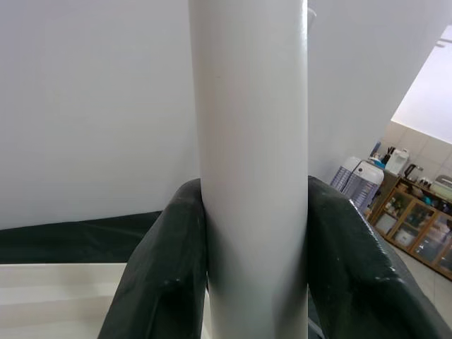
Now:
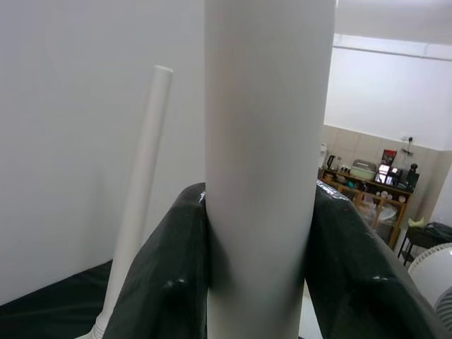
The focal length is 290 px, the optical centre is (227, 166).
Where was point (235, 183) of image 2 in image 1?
moved
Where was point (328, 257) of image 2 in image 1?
on the gripper
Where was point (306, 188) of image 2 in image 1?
moved
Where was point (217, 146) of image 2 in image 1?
moved
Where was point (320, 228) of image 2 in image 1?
on the gripper
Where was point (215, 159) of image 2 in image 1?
moved
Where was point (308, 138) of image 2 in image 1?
moved
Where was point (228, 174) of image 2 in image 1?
moved
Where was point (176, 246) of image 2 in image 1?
on the gripper
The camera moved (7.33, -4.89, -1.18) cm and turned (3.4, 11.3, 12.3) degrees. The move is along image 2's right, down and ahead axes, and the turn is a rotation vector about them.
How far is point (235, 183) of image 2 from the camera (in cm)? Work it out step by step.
Same point in image 1: it moved, so can't triangulate
Depth by eye ~ 6.4 cm
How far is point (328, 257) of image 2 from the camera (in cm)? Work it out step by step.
Same point in image 1: it moves with the camera, so can't triangulate
Depth by eye ~ 6.2 cm
